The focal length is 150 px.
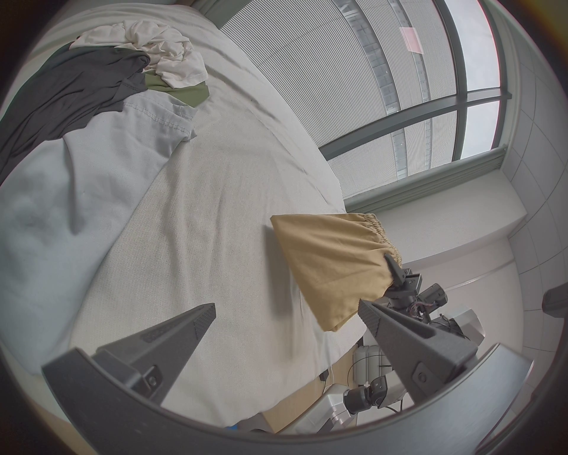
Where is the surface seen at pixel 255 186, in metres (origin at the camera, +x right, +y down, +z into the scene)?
(-0.064, -0.096, 0.348)

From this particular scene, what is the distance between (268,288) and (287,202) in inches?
10.02

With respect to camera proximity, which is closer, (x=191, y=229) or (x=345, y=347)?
(x=191, y=229)

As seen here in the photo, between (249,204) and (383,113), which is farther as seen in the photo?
(383,113)

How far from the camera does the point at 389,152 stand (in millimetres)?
1234

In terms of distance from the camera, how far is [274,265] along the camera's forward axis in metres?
0.33

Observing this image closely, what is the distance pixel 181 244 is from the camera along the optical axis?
0.18m

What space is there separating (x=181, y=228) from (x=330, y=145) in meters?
1.51

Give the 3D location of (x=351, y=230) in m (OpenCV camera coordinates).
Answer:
(0.140, 0.005, 0.296)

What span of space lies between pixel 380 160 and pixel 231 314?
69.34 inches

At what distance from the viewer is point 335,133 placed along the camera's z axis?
124.3 cm

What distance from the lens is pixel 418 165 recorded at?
130.7 cm

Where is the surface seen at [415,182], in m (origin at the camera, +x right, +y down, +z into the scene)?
(1.484, -0.504, 1.347)

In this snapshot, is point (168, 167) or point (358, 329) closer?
point (168, 167)

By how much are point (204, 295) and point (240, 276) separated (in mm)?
73

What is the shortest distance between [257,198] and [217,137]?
0.16 meters

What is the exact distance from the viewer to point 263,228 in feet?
1.09

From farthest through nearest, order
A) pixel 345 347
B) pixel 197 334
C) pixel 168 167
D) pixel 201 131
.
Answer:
pixel 345 347, pixel 201 131, pixel 168 167, pixel 197 334

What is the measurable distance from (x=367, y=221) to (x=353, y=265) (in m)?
0.14

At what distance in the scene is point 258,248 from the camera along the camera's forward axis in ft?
0.99

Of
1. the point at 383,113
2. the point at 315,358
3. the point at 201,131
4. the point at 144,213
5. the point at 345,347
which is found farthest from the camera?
the point at 383,113

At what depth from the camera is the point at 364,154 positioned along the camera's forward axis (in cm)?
129.9

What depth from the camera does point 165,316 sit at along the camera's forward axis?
0.436 ft
